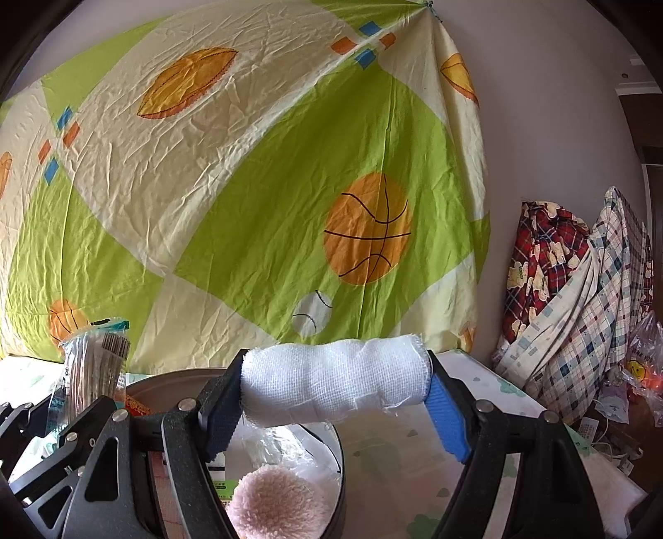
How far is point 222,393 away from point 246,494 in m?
0.106

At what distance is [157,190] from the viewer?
263 mm

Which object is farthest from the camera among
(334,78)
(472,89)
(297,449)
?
(472,89)

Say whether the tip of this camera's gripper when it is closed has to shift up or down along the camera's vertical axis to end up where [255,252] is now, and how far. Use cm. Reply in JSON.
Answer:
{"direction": "up", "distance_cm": 8.3}

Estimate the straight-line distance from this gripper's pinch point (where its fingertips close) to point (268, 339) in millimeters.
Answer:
266

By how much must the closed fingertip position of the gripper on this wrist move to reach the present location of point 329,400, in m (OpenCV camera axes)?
(-0.003, 0.006, -0.041)

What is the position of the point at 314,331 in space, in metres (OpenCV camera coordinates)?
(-0.030, 0.069, 0.379)

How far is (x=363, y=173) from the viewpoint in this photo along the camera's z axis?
0.339m

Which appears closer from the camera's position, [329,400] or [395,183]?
[329,400]

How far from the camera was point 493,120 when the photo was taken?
369mm

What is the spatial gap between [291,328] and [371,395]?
29.5cm

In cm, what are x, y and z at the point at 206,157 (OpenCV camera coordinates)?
(-16.7, -16.8, 27.4)

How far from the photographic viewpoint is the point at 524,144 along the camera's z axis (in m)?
0.403

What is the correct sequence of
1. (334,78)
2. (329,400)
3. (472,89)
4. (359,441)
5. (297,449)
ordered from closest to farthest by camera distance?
(329,400) < (297,449) < (359,441) < (334,78) < (472,89)

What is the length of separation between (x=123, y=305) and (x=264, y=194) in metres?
0.277

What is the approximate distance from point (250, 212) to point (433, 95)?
357 mm

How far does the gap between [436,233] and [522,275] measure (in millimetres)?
245

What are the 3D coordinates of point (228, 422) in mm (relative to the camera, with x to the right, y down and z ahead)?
(-38, 49, 76)

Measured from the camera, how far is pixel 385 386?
89 mm

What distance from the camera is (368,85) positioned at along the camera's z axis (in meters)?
0.303

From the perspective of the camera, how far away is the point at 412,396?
0.090 meters

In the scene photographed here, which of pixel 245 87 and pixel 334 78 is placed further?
pixel 334 78

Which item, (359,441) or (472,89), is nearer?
(359,441)

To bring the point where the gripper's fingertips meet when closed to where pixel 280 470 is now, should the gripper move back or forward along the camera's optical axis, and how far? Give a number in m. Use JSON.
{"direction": "forward", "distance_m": 0.026}

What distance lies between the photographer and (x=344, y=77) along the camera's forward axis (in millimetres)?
283

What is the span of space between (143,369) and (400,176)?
0.532 m

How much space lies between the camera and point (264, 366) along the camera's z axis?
9.3 centimetres
